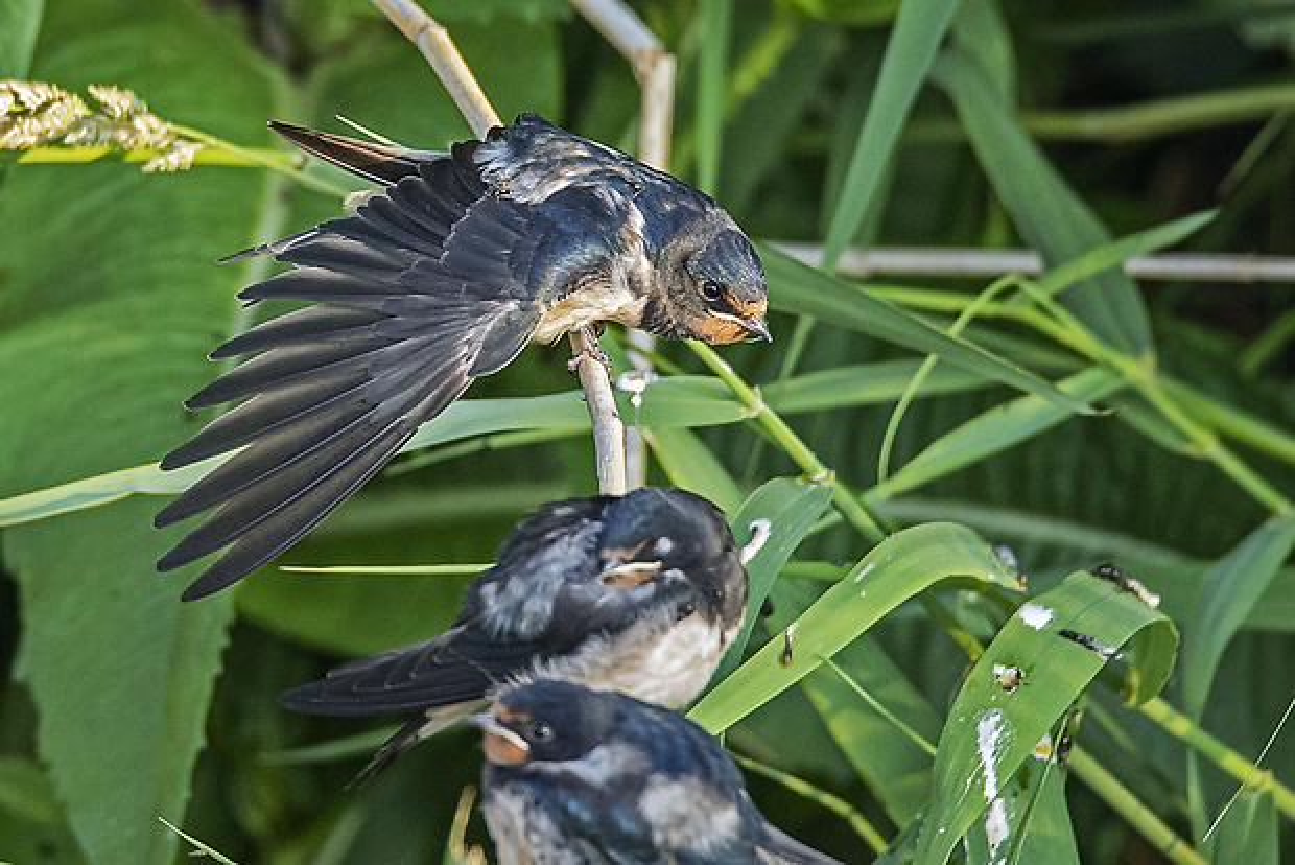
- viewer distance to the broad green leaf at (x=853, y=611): 43.6 cm
